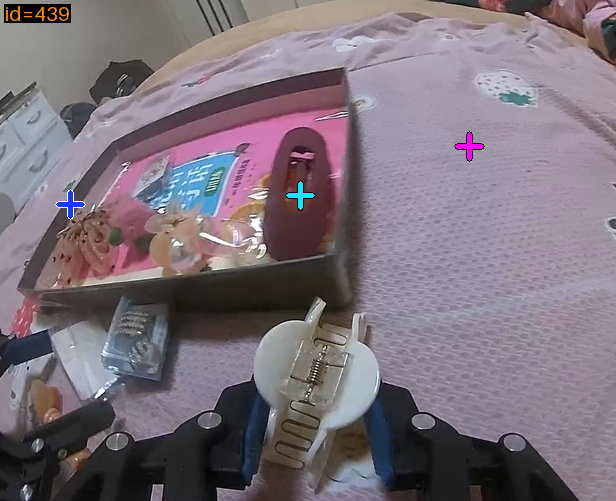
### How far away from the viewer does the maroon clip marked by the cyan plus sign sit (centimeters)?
~17 centimetres

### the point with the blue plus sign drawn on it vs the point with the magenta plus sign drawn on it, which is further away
The point with the blue plus sign drawn on it

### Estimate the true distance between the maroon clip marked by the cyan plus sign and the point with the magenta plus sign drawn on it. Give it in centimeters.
~12 centimetres

